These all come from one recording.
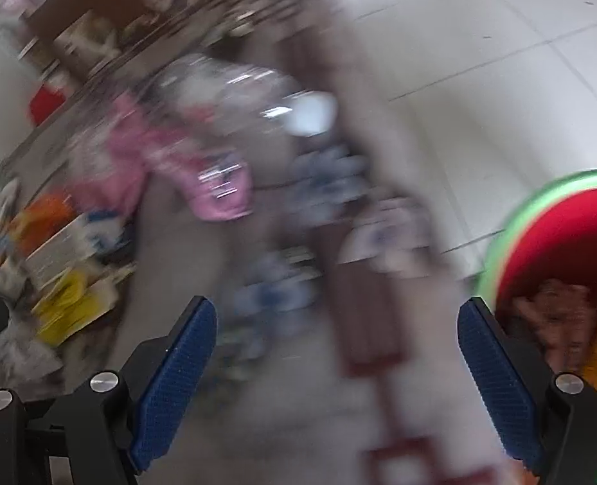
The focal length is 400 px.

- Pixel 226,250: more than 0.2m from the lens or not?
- Yes.
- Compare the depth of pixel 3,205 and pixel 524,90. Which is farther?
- Pixel 524,90.
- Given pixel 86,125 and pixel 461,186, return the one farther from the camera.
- Pixel 461,186.
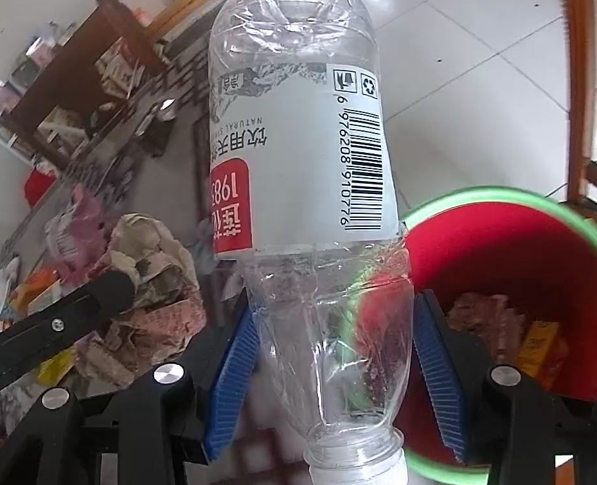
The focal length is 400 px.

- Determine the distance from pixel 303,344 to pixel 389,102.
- 1.409m.
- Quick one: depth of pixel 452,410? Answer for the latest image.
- 0.074m.
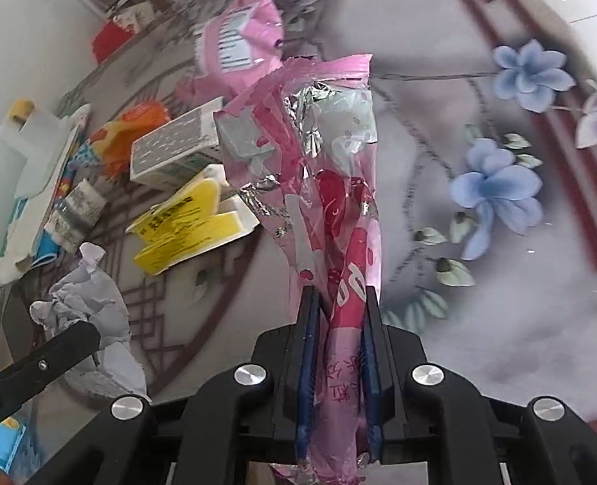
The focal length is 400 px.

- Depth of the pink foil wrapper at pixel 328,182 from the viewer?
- 0.122m.
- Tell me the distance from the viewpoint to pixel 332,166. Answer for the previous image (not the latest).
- 0.097m.
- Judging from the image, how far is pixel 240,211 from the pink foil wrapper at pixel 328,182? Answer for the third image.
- 0.158m.
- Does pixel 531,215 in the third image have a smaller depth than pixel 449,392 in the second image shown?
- No.
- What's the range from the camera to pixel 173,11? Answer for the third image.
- 0.599m.
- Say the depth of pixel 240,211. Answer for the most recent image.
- 0.271m.
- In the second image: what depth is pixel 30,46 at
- 1.275m.
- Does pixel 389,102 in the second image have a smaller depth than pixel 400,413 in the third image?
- No.
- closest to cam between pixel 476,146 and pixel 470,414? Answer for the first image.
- Pixel 470,414.
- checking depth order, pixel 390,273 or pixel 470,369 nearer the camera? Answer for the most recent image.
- Pixel 470,369.
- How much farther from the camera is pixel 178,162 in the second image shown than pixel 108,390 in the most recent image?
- 0.274m.
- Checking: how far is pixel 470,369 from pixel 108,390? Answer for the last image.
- 0.197m.
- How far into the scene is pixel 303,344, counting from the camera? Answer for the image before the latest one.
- 0.099m.
